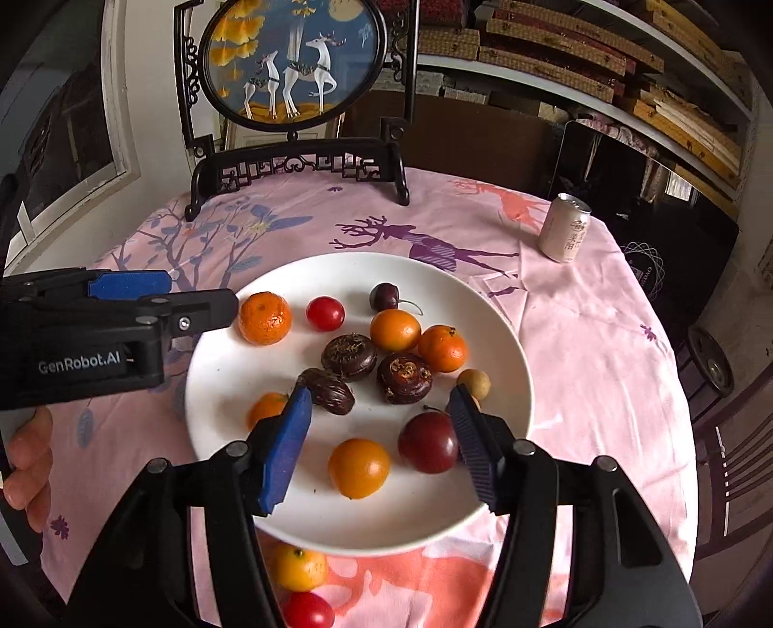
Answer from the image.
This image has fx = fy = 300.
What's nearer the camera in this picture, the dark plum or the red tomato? dark plum
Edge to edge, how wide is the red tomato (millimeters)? 33
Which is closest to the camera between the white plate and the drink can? white plate
